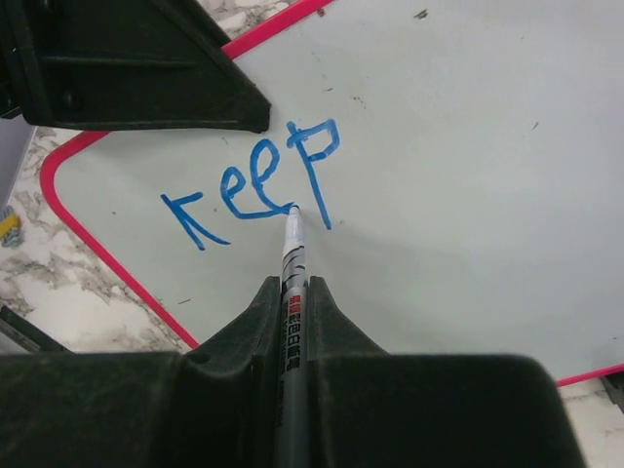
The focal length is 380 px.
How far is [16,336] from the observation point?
0.485 m

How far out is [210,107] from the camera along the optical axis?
0.494ft

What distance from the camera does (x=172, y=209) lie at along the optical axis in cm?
18.3

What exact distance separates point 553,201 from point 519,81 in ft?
0.208

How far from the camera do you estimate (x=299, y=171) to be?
17.2 cm

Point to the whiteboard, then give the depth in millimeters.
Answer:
(468, 195), 180 millimeters

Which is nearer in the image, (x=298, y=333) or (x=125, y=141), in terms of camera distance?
(x=298, y=333)

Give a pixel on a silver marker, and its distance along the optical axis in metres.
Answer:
(293, 256), 0.150 metres

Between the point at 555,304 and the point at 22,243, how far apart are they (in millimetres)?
592

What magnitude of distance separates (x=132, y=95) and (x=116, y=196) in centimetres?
5.4

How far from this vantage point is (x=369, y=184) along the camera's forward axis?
17.6cm

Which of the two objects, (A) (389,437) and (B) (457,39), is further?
(B) (457,39)

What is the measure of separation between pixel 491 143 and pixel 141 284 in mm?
190

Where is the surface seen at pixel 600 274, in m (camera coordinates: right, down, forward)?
(0.157, 0.021, 0.208)

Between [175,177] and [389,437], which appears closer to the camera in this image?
[389,437]

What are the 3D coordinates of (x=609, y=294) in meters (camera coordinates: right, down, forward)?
(0.169, 0.034, 0.216)

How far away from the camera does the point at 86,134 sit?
0.162 metres

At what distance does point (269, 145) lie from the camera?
16.6 centimetres

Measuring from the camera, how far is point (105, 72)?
140 mm
